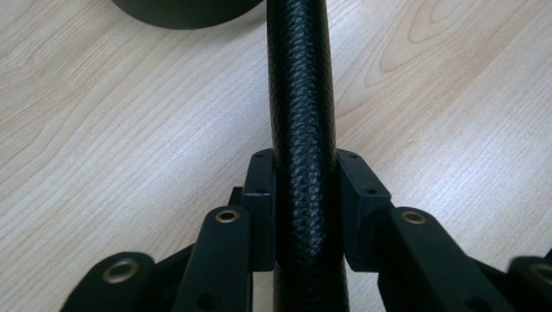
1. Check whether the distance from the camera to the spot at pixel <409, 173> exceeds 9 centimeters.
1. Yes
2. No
1
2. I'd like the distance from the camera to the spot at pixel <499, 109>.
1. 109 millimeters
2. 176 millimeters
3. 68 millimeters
2
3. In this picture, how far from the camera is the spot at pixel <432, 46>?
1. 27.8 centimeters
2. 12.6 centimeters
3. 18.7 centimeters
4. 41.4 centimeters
3
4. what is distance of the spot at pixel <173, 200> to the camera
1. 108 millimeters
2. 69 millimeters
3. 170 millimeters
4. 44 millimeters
3
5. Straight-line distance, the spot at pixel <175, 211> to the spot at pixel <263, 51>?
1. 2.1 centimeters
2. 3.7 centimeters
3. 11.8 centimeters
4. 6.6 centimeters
3
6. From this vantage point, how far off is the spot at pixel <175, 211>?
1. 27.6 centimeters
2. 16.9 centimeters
2
